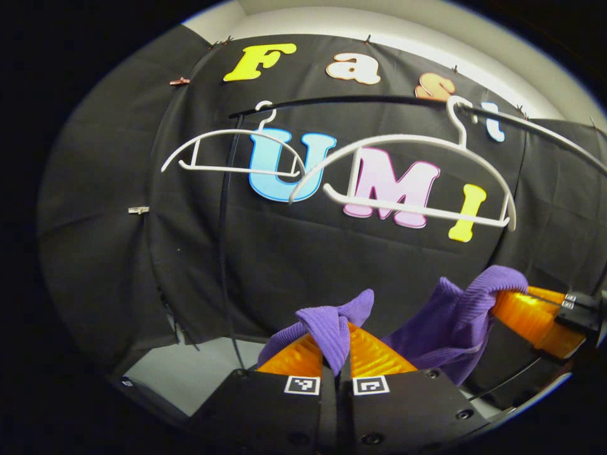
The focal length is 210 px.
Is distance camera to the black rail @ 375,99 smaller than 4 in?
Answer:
No
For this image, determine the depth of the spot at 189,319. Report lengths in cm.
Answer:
Roughly 92.2 cm
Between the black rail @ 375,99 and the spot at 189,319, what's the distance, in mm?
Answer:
Roughly 1308 mm
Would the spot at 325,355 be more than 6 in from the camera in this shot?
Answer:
No
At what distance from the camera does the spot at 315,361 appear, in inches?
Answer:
Roughly 3.4 in
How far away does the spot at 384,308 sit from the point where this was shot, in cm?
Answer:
Roughly 82.9 cm
